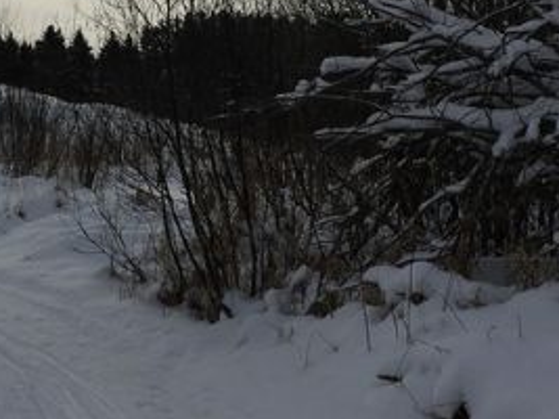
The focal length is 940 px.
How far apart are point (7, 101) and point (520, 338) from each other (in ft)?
53.3

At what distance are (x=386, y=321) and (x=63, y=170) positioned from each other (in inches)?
442

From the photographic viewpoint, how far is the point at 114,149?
1064 cm

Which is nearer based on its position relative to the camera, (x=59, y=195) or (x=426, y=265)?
(x=426, y=265)

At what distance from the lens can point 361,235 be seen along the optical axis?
681 centimetres

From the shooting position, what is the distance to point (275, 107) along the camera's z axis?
7.22m

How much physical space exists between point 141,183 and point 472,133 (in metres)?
4.44

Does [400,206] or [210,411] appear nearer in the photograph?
[210,411]

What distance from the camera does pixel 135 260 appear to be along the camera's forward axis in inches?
342

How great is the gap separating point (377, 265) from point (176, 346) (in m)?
1.72

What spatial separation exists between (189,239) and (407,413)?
12.7ft

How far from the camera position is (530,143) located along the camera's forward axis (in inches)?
198

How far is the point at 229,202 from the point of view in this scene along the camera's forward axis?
7.91m

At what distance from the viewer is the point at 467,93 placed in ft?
17.5

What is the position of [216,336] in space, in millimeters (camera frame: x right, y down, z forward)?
(-474, 939, 7049)

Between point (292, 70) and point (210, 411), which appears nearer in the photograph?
point (210, 411)

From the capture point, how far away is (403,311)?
5.63 meters

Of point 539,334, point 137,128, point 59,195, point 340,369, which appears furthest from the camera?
point 59,195

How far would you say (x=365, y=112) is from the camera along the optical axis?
25.6ft

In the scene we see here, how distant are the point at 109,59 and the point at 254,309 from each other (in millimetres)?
2639

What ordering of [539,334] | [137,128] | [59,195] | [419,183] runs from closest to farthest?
[539,334]
[419,183]
[137,128]
[59,195]

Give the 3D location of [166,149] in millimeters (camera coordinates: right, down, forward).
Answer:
(-1006, -532, 8332)

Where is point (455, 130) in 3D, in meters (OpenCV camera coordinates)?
(0.95, -0.44, 5.44)
